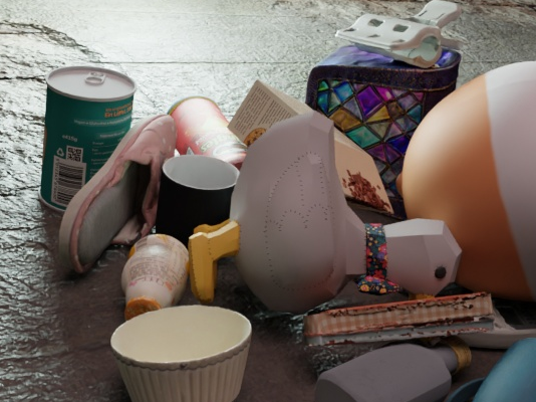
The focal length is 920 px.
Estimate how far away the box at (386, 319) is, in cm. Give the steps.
Edges: (303, 331), (493, 311)
Real size ≈ 17.9 cm
Size in pixels = √((493 − 303)² + (331 − 311)²) = 191 px
Distance = focal length × real size / size in pixels = 920 × 17.9 / 191 = 86.2 cm
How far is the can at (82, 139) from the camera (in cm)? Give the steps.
Edges: (70, 67), (62, 211)
Real size ≈ 16.6 cm
Size in pixels = √((70 − 62)² + (211 − 67)²) = 144 px
Distance = focal length × real size / size in pixels = 920 × 16.6 / 144 = 106.1 cm
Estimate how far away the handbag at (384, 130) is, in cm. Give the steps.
Edges: (397, 60), (397, 216)
Real size ≈ 20.3 cm
Size in pixels = 216 − 60 = 156 px
Distance = focal length × real size / size in pixels = 920 × 20.3 / 156 = 119.7 cm
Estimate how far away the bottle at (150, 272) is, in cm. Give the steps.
Edges: (154, 234), (154, 310)
Real size ≈ 7.4 cm
Size in pixels = 310 − 234 = 76 px
Distance = focal length × real size / size in pixels = 920 × 7.4 / 76 = 89.6 cm
